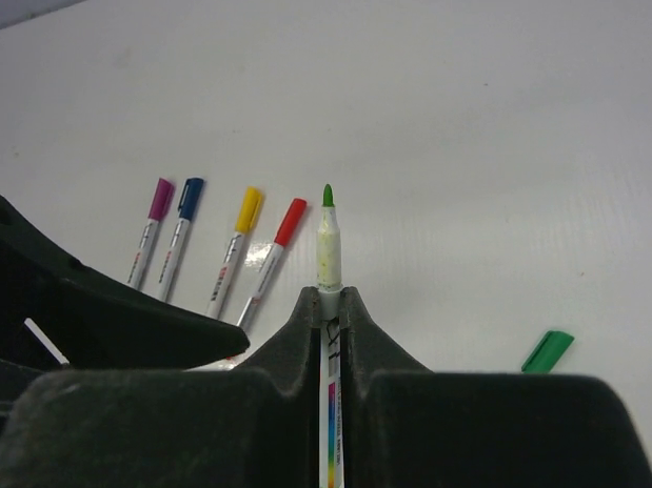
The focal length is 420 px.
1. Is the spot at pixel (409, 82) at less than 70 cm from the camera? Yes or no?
Yes.
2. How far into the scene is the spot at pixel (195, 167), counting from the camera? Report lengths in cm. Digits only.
40.3
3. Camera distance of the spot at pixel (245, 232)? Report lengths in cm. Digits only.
35.8
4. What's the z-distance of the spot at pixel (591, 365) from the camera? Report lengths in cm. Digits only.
24.9
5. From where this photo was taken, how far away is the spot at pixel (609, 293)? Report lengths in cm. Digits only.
25.7
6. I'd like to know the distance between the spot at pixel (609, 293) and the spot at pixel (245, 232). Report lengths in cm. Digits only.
27.2
